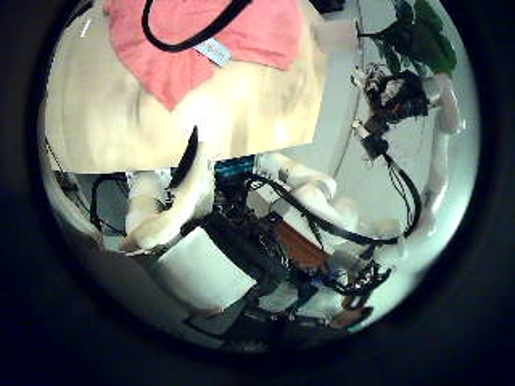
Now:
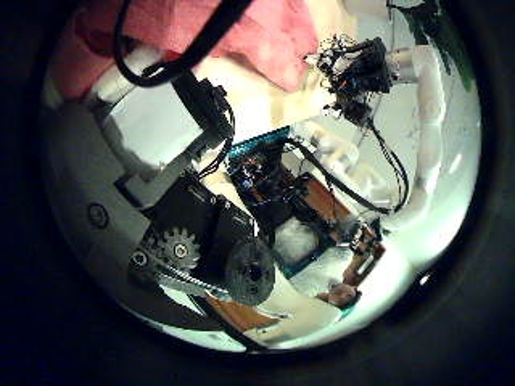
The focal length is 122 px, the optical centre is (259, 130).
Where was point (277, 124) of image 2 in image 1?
[240, 152]
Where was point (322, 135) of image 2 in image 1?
[291, 169]
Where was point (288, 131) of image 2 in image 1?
[253, 164]
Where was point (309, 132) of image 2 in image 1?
[277, 166]
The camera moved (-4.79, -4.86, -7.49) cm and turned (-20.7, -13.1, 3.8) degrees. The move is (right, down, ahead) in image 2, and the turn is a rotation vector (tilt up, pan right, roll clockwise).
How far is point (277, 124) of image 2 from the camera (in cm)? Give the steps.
Same point in image 1: (240, 152)
Lens distortion: small
With the camera's turn undone = (240, 152) rotated by (20.7, 13.1, -3.8) degrees = (268, 108)
Shift in y = 108 − 124 = -16 px
Pixels from centre = 108 − 130 = -22 px
Depth = (focal length × move down − pixels from centre × move ahead) ÷ shift = (122 × (-4.86) − (-22) × (-7.49)) ÷ (-16) = (-592.92 − 164.78) ÷ (-16) = -757.7 ÷ (-16) = 47.4 cm
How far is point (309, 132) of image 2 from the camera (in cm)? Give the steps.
Same point in image 1: (277, 166)
Lens distortion: small
With the camera's turn undone = (277, 166) rotated by (20.7, 13.1, -3.8) degrees = (307, 119)
Shift in y = 119 − 132 = -13 px
Pixels from centre = 119 − 130 = -11 px
Depth = (focal length × move down − pixels from centre × move ahead) ÷ shift = (122 × (-4.86) − (-11) × (-7.49)) ÷ (-13) = (-592.92 − 82.39) ÷ (-13) = -675.31 ÷ (-13) = 51.9 cm
